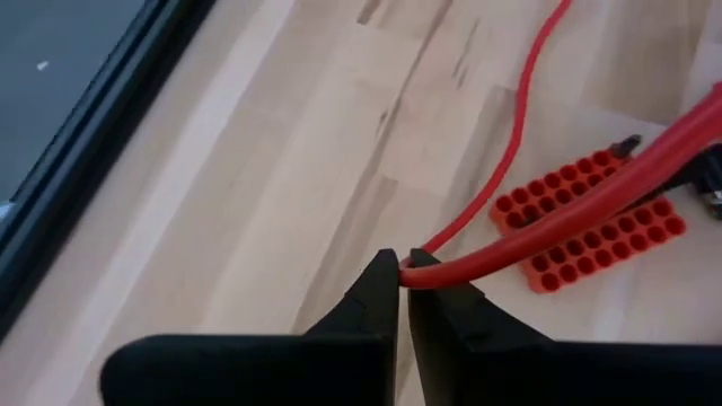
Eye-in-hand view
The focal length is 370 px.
Does the red-orange perforated block located at (606, 257) fall at a range of less than 0.1 meters from the camera?
Answer:
No.
Work out how far the red-orange perforated block located at (606, 257) is from the spot at (482, 331). Report lengths in m.
Answer:
Approx. 0.119 meters.
camera to the spot at (119, 147) distance pls
Report lengths in m.
Answer:
Approx. 0.213 meters.
Quick check: how far is the spot at (494, 298) from the spot at (297, 47), in m?
Answer:
Approx. 0.177 meters.
What's the distance from my viewpoint to the spot at (297, 47), in m?
Answer:
Approx. 0.217 meters.
What's the as-the-crow-flies distance from the spot at (270, 196) to the spot at (465, 202), in m?
Answer:
Approx. 0.100 meters.
Which is closest to the camera between the spot at (482, 331) and the spot at (270, 196)?
Answer:
The spot at (482, 331).
